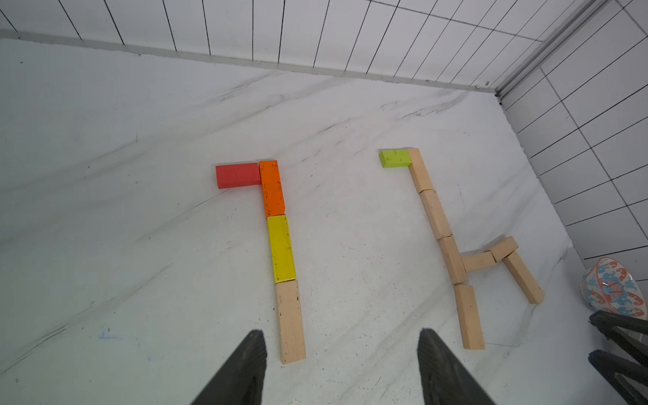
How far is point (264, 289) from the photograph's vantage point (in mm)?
343

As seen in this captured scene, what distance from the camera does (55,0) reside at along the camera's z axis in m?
0.374

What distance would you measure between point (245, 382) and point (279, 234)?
0.939 feet

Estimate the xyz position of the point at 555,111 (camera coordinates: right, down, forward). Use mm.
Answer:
(597, -220, 611)

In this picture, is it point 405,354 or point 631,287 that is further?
point 631,287

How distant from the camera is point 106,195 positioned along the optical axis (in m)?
0.336

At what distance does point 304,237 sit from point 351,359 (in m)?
0.167

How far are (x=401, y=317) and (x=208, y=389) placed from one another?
36.3 centimetres

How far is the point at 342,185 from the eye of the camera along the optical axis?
43.8 cm

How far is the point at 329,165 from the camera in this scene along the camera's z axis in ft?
1.462

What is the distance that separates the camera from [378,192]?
45.3 cm

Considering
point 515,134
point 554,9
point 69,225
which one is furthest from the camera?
point 515,134

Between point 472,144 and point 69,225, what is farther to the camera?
point 472,144

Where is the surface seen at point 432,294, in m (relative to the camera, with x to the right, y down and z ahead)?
(0.180, 0.141, 0.407)

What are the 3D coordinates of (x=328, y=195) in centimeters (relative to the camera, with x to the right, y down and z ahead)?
(1.0, -1.1, 42.3)

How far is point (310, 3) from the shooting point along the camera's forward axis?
42.9 cm

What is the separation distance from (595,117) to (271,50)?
0.736 meters

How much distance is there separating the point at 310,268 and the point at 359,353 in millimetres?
125

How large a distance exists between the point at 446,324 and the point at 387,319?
10.5 cm

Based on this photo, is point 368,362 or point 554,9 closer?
point 368,362

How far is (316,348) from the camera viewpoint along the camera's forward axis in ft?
1.094

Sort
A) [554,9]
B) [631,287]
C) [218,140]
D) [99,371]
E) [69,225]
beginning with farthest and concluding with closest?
[554,9] > [631,287] > [218,140] > [69,225] > [99,371]

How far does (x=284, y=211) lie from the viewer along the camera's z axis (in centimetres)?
37.5
